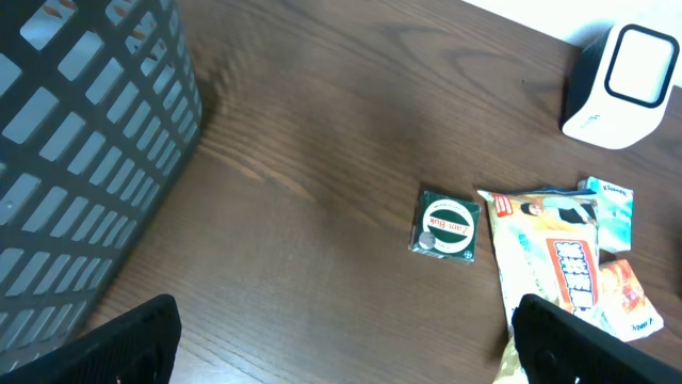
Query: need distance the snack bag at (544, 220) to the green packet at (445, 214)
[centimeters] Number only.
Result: 9.5
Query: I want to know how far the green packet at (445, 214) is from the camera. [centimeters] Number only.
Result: 35.8
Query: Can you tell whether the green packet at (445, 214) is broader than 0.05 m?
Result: Yes
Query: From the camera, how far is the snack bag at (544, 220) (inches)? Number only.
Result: 13.4
